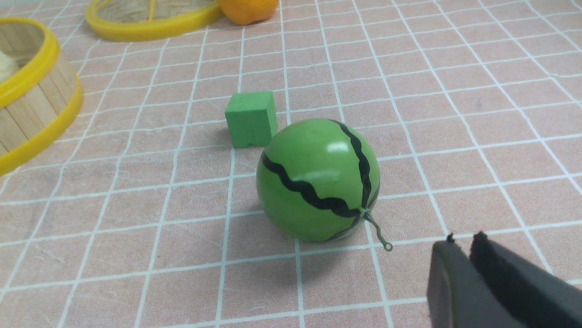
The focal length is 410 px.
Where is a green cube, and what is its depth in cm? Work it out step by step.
Location: (249, 113)
Edges: (249, 92), (253, 145)
Apparent size = √((253 − 249)² + (145 − 92)²) = 53 px
Physical size ≈ 4.4 cm
Distance from the camera = focal length × physical size / apparent size = 410 × 4.4 / 53 = 34.0 cm
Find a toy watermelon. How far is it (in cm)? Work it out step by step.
Location: (318, 171)
Edges: (257, 172), (379, 187)
Apparent size = √((379 − 257)² + (187 − 172)²) = 123 px
Physical size ≈ 7.3 cm
Distance from the camera = focal length × physical size / apparent size = 410 × 7.3 / 123 = 24.3 cm
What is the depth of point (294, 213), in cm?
23.2
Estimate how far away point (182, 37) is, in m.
0.52
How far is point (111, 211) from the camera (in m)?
0.31
